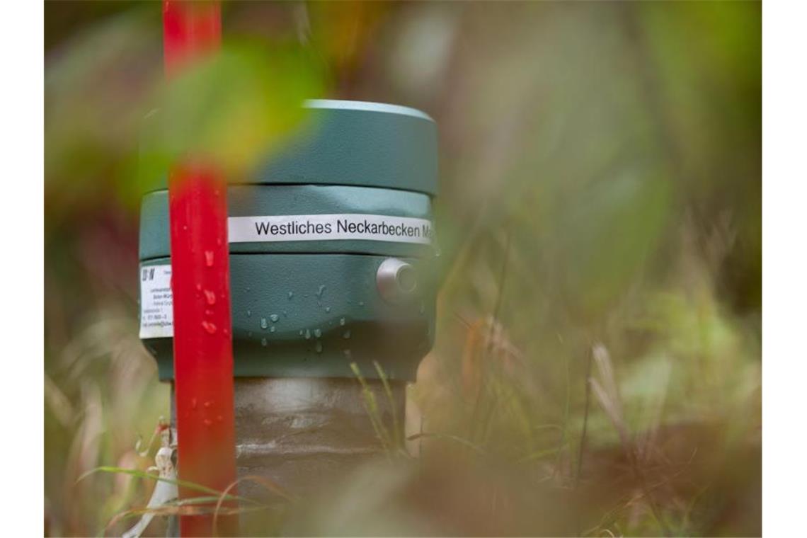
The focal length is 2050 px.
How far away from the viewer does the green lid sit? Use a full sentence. The distance from the camera to the green lid is 971 millimeters.
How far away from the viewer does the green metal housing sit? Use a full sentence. The distance from the camera to the green metal housing is 962 millimeters.
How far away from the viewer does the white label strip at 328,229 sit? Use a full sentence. The distance from the camera to the white label strip at 328,229 is 961 millimeters.
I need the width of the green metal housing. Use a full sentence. To fit around the green metal housing, the fingers should spread 141 millimeters.
